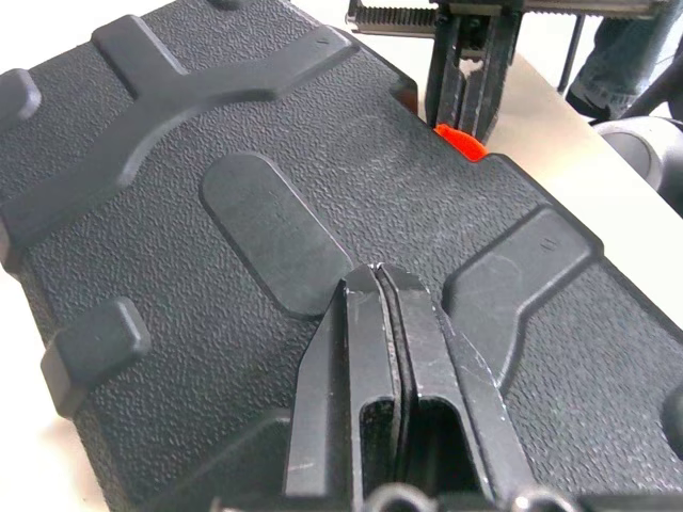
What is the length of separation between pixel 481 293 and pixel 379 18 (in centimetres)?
12.6

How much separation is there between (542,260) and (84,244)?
0.139m

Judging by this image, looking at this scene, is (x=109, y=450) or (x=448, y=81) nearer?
(x=109, y=450)

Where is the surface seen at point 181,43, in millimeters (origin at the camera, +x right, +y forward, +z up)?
(-68, 181, 93)

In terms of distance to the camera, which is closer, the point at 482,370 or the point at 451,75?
the point at 482,370

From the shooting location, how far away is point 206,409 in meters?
0.106

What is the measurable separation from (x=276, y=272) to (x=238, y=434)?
0.043 meters

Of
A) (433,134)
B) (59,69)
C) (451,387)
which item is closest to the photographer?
(451,387)

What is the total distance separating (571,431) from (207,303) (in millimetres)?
96

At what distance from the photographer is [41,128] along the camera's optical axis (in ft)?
0.547

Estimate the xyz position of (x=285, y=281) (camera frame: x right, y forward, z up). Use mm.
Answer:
(-15, 118, -6)

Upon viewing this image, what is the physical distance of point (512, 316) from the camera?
4.33 inches

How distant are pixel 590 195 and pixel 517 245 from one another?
0.237 ft

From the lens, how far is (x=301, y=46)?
6.74 inches

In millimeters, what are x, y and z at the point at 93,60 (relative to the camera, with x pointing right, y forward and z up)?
(-109, 185, 88)

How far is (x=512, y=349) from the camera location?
106mm

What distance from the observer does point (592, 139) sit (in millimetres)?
187

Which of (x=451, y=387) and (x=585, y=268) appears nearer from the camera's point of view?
(x=451, y=387)

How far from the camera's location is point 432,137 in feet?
0.477

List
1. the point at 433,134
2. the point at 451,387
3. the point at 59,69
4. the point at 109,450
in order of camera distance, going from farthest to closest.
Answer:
the point at 59,69 → the point at 433,134 → the point at 109,450 → the point at 451,387

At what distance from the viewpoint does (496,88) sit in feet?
0.509

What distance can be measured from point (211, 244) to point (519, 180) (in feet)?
0.321

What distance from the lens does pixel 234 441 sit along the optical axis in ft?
0.331
